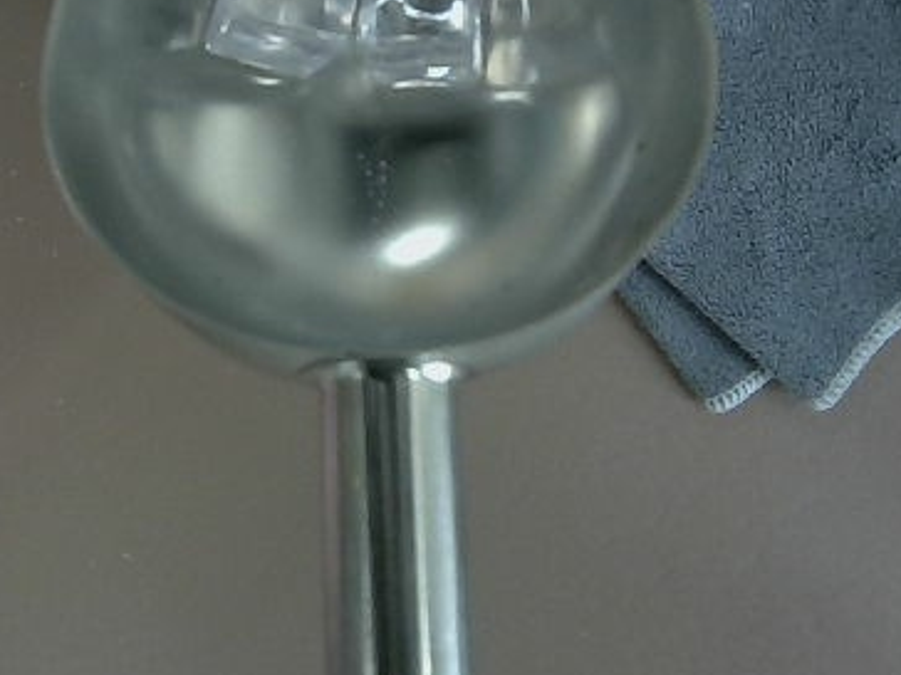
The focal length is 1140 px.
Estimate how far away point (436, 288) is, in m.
0.124
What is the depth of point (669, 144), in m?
0.145
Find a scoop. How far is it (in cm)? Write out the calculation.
Pixel: (372, 236)
Edges: (46, 85), (624, 270)
Size in the image = √((624 - 46)² + (270 - 85)²) = 607 px
True size ≈ 7.4 cm
Depth = focal length · true size / size in the image = 1140 · 7.4 / 607 = 13.9 cm
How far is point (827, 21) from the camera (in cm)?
32.4
